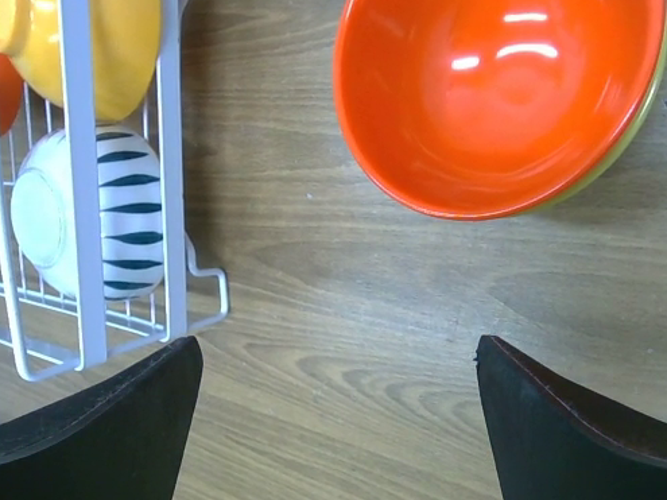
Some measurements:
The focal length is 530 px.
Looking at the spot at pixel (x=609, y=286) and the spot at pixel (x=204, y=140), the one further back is the spot at pixel (x=204, y=140).
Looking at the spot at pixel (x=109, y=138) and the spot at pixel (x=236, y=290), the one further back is the spot at pixel (x=236, y=290).
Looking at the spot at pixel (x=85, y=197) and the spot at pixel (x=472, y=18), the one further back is the spot at pixel (x=85, y=197).
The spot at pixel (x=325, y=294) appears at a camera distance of 318 mm.
